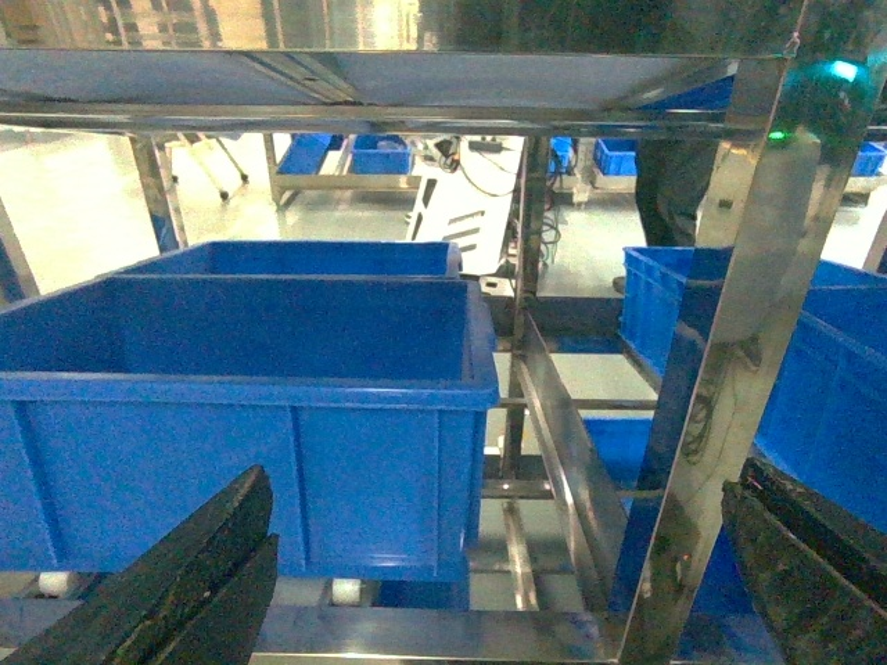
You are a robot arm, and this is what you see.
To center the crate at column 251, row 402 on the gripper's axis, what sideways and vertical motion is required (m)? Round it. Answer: Left 0.14 metres, then down 0.15 metres.
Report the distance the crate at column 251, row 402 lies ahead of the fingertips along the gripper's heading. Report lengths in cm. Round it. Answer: About 22 centimetres.
